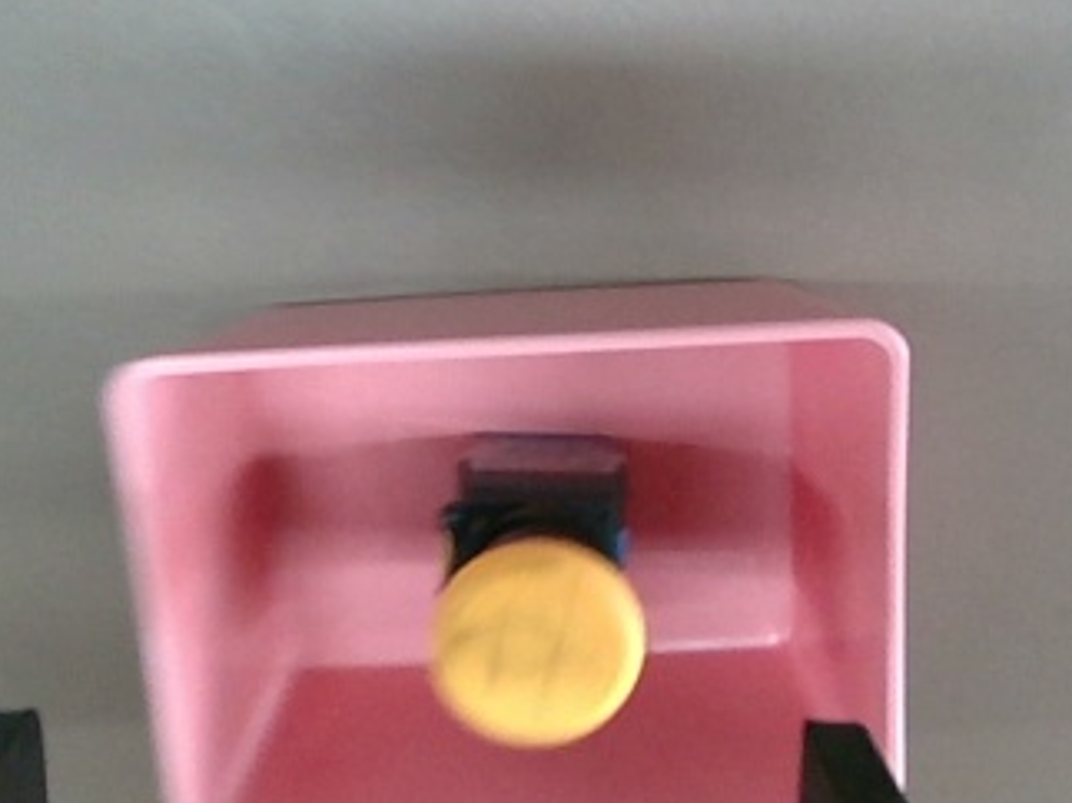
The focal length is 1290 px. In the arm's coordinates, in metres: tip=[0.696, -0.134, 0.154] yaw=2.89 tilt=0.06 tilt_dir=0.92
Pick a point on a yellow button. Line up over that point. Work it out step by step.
Yellow button: pixel (536, 645)
Going straight down, the gripper lands at: (476, 473)
Gap right in the image ≈ 0.012 m
Gap up in the image ≈ -0.016 m
Image right, in the arm's axes = (cos(yaw), sin(yaw)) = (cos(2.89), sin(2.89)) = (-0.969, 0.249)
Image up, in the arm's axes = (-sin(yaw), cos(yaw)) = (-0.249, -0.969)
Move = gap right × image right + gap up × image up = 0.012 × (-0.969, 0.249) + (-0.016) × (-0.249, -0.969) = (-0.008, 0.018) m
Target = tip + move = (0.696, -0.134) + (-0.008, 0.018) = (0.688, -0.116) m
Distance to move = √((-0.008)² + 0.018²) = 0.01970 m
Lined up before the move (within 0.02 m)? 0.01970 < 0.02, so yes
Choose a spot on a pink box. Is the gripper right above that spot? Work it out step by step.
Pink box: pixel (287, 449)
Going straight down, the gripper lands at: (476, 473)
Gap right in the image ≈ -0.049 m
Gap up in the image ≈ -0.006 m
Image right, in the arm's axes = (cos(yaw), sin(yaw)) = (cos(2.89), sin(2.89)) = (-0.969, 0.249)
Image up, in the arm's axes = (-sin(yaw), cos(yaw)) = (-0.249, -0.969)
Move = gap right × image right + gap up × image up = -0.049 × (-0.969, 0.249) + (-0.006) × (-0.249, -0.969) = (0.049, -0.006) m
Target = tip + move = (0.696, -0.134) + (0.049, -0.006) = (0.745, -0.140) m
Distance to move = √(0.049² + (-0.006)²) = 0.049 m
Lined up (within 0.02 m)? 0.049 ≥ 0.02, so no
